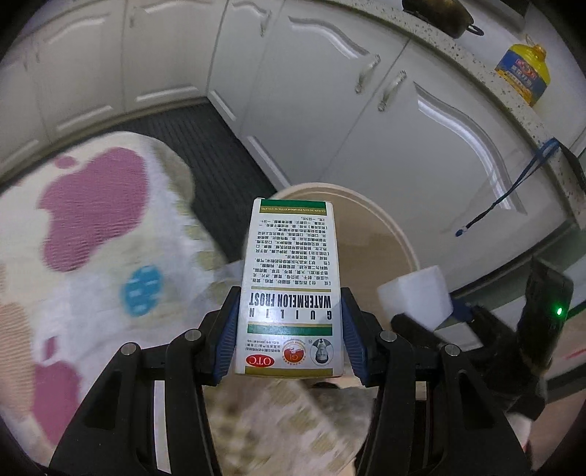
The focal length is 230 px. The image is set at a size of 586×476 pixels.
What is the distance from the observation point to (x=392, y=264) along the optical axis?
355 mm

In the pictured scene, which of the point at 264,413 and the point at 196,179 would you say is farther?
the point at 196,179

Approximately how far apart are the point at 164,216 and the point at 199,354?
0.121m

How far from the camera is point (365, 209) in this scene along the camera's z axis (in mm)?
350

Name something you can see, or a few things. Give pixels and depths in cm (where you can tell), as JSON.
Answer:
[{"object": "beige trash bin", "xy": [399, 242], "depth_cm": 33.9}, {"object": "foam block", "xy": [416, 297], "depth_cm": 16.1}, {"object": "yellow oil bottle", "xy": [524, 73]}]

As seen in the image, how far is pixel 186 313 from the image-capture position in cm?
12.7

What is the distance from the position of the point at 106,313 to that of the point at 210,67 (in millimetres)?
1249

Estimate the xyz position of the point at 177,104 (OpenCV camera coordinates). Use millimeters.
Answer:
(-612, -740, 946)

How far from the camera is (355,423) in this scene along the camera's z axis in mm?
163

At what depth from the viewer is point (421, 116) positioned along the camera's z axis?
33.2 cm

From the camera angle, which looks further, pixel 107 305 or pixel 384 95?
pixel 384 95

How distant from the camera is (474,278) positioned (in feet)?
1.158

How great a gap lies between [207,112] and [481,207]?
48.66 inches

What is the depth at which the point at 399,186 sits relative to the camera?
17.19 inches

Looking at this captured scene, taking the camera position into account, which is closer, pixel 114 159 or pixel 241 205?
pixel 114 159

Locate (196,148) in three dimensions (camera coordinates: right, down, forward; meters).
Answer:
(-0.410, -0.407, 0.875)

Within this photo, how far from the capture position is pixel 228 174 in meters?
0.852

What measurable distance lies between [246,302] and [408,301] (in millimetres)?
126
